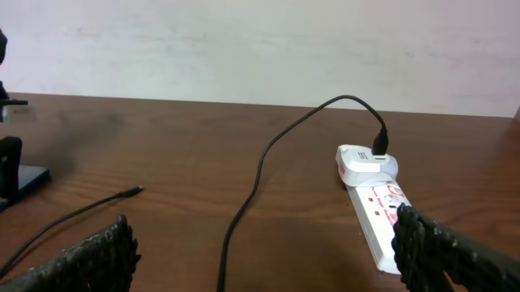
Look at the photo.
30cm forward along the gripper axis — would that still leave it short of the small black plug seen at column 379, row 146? Nope
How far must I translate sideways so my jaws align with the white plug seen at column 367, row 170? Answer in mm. 134mm to the right
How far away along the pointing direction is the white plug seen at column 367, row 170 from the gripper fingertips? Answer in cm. 21.0cm
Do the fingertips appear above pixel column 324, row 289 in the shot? Yep
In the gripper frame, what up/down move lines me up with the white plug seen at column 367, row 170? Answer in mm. 92mm down
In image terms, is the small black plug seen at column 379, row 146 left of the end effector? Nope
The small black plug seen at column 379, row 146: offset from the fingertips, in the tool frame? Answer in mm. 154mm to the right, then 70mm down, then 234mm forward
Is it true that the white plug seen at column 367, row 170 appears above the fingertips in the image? Yep
